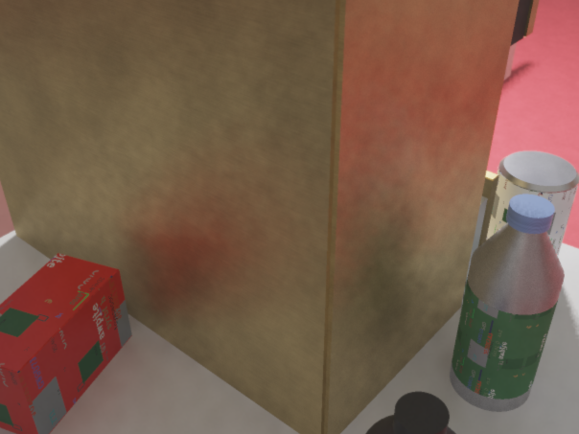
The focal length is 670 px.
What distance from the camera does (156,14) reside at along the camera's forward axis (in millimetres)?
402

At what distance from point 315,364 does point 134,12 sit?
0.841ft

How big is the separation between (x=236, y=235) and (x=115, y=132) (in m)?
0.13

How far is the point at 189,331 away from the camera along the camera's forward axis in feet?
1.82

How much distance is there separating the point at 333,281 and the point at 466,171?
165 millimetres

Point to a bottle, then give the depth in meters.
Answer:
[507, 308], 0.465 meters

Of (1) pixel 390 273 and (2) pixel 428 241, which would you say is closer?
(1) pixel 390 273

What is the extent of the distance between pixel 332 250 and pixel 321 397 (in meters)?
0.13

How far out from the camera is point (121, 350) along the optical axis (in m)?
0.58

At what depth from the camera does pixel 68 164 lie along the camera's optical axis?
56.7cm

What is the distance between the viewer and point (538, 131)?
240.8 cm

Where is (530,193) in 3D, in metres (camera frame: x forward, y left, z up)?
(0.600, -0.219, 0.022)

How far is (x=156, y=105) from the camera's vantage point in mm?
443

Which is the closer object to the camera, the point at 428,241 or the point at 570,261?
the point at 428,241

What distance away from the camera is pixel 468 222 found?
21.78 inches

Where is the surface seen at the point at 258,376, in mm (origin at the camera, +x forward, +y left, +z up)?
(512, 24, -122)

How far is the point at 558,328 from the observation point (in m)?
0.60

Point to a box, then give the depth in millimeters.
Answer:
(43,346), 481 millimeters

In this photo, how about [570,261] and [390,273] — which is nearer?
[390,273]
